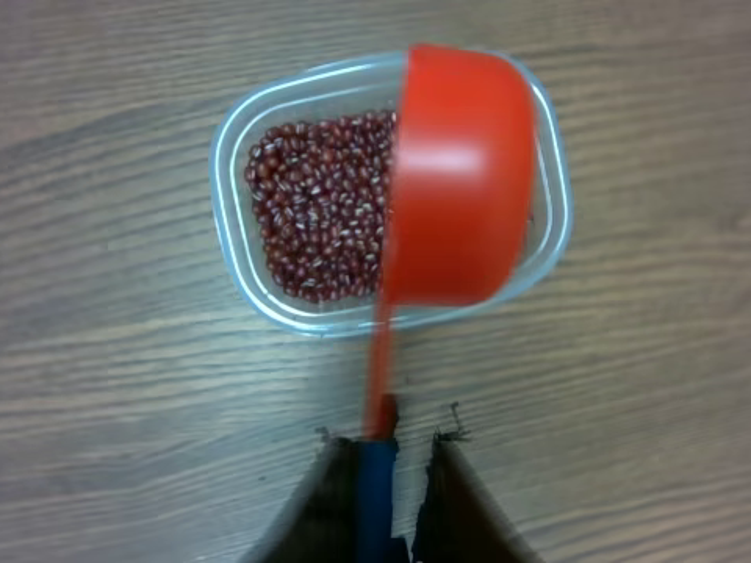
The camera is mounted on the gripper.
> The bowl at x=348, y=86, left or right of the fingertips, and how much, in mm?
27mm to the left, more or less.
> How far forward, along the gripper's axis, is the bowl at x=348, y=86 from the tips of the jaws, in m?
Looks like 0.173m.
